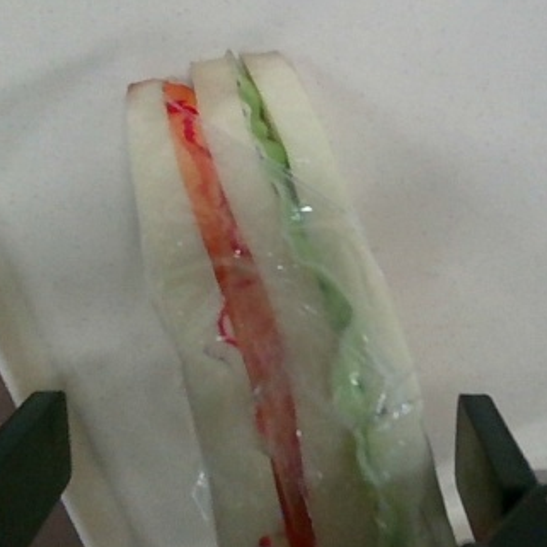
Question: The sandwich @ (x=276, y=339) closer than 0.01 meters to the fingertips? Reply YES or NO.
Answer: NO

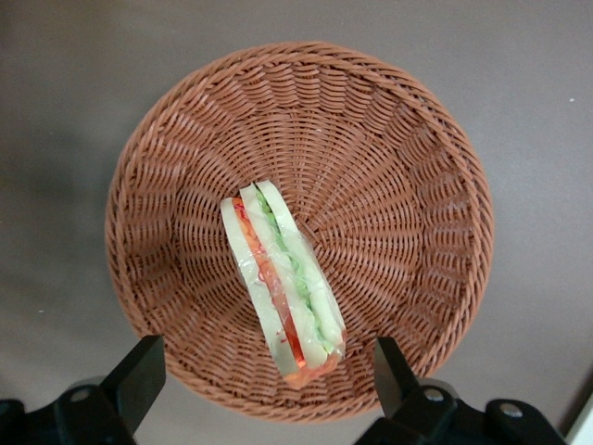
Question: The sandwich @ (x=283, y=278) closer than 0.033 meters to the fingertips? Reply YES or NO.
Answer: NO

